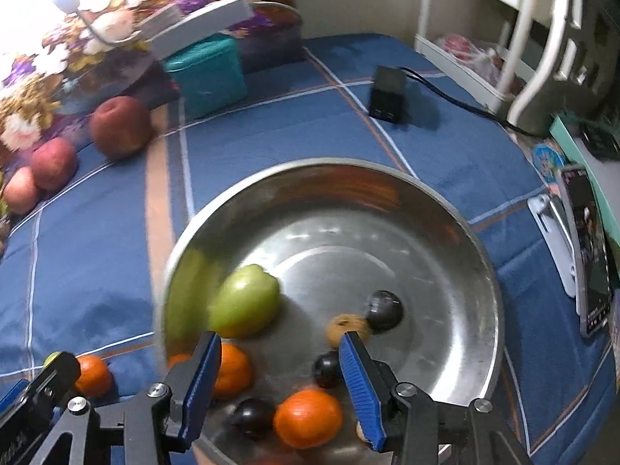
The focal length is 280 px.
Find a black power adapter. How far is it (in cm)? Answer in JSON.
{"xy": [387, 89], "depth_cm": 21.6}
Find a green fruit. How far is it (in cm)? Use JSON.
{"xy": [245, 303], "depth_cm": 16.3}
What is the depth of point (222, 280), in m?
0.203
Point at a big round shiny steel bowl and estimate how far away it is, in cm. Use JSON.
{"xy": [340, 231], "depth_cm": 20.9}
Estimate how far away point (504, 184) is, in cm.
20.6
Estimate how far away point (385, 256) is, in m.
0.198
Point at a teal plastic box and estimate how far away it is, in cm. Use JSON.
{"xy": [205, 73], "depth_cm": 23.5}
